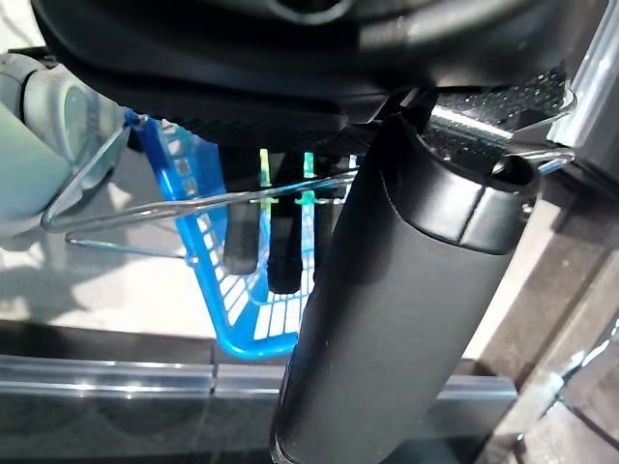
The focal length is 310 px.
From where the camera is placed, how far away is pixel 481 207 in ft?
0.199

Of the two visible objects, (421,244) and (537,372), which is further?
(537,372)

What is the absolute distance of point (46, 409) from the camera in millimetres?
449

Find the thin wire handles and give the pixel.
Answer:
(146, 207)

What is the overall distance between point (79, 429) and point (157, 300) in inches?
8.54

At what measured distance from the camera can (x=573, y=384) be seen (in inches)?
32.49

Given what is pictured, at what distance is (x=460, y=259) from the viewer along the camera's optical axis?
0.066 m

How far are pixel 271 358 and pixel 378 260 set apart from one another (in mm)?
631

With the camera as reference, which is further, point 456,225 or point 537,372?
point 537,372

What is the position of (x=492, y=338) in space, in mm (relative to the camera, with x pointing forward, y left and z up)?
(913, -512, -324)

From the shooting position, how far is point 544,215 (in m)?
0.799

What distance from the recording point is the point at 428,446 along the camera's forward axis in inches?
30.60

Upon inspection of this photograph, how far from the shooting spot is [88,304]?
0.558 m

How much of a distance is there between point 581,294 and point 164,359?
0.926 m

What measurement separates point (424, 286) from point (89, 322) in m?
0.684

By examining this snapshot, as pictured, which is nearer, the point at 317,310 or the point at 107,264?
the point at 317,310

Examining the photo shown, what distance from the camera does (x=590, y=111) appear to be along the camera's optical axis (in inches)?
19.99

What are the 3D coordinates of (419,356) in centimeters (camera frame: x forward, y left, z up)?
(7.5, -2.4, -3.1)
